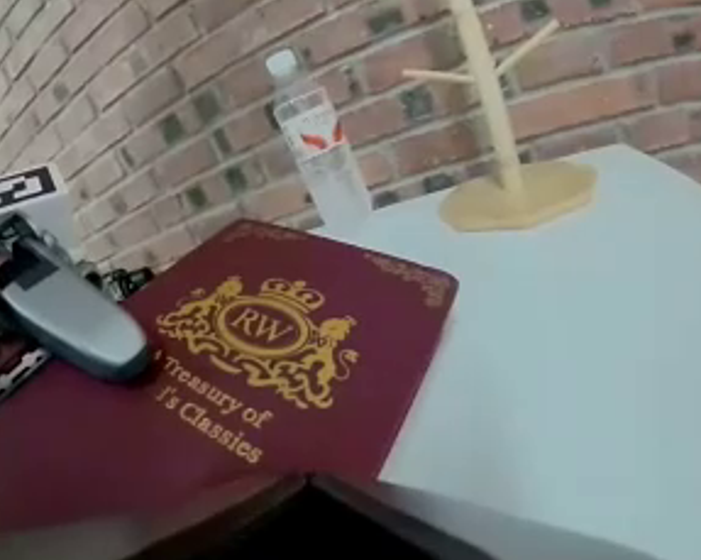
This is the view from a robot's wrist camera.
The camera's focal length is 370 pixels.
Distance of pixel 111,206 from the lens?
About 613 mm from the camera.
Looking at this photo, what's the depth of pixel 201,333?
That's 165 mm.
How far away from the viewer does pixel 289,370 sit?
Its depth is about 158 mm.
Does pixel 602,380 appear deeper in the image than pixel 580,28? (yes/no)
no
Pixel 111,206 from pixel 499,277, distance?
It's about 677 mm.
When you look at this picture and think about how far things are from the camera, which would you say is nearer, pixel 499,277 or pixel 580,328?
Closer: pixel 580,328
